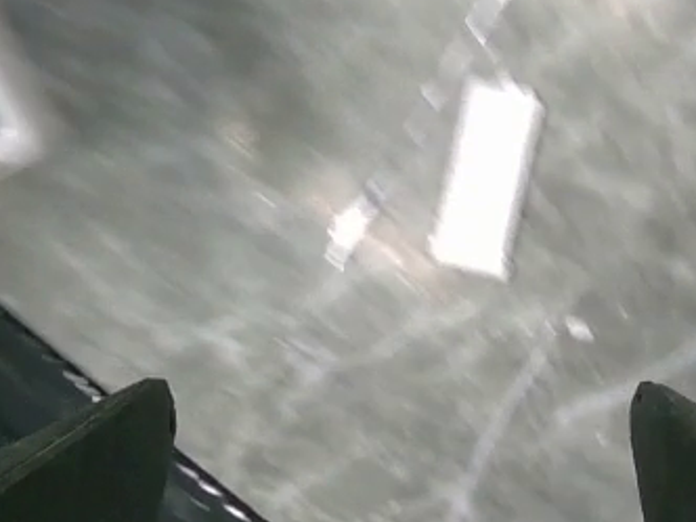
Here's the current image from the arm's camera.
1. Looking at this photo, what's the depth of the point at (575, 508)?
276 millimetres
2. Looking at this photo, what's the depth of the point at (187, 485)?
333 millimetres
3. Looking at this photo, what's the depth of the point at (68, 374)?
350 millimetres
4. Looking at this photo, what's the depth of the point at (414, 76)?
284 millimetres
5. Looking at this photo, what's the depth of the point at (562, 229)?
269 millimetres
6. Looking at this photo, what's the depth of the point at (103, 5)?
328 millimetres
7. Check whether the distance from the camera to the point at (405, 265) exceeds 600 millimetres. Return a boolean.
False
